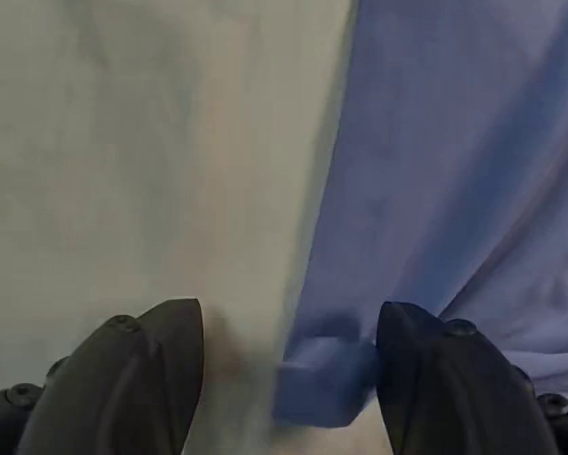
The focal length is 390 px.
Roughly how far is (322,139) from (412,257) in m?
0.06

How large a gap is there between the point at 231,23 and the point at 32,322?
0.451ft

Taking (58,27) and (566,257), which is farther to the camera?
(566,257)

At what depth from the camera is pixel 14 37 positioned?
122 millimetres

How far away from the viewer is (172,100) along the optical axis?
0.425 feet

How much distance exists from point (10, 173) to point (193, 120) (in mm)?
74

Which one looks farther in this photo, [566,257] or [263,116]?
[566,257]

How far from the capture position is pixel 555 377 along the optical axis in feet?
0.52

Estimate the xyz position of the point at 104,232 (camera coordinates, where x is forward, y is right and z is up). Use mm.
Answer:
(126, -62, -4)

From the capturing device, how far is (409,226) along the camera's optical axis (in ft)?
0.51

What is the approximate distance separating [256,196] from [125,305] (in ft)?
0.20

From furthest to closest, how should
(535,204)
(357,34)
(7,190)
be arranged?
(535,204) > (357,34) > (7,190)

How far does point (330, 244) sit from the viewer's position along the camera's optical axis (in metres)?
0.15

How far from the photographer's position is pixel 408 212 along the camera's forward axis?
0.16 metres

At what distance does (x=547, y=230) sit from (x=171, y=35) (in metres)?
0.20

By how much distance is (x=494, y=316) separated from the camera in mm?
161

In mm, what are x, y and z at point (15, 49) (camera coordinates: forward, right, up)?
(122, -113, 67)

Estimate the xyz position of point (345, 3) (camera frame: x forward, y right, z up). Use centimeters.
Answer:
(14.2, 2.6, 9.4)

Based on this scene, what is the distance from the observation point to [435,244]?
0.523ft

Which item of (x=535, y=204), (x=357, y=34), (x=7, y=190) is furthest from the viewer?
(x=535, y=204)

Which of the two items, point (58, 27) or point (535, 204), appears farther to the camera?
point (535, 204)

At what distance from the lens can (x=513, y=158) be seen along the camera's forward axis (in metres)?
0.16

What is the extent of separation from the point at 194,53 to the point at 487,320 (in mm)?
170
